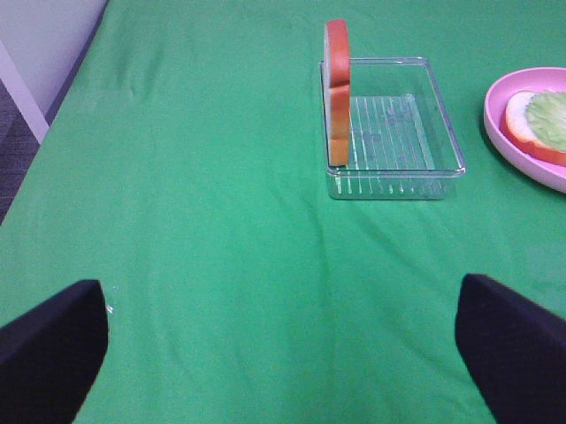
The distance between the lens and the spot at pixel (169, 35) is 669 mm.
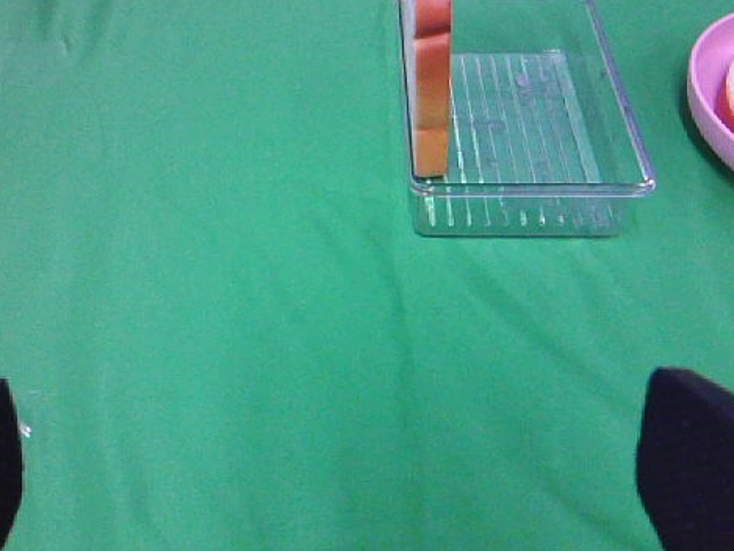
The distance between the lens and the spot at pixel (398, 421) is 391 mm.
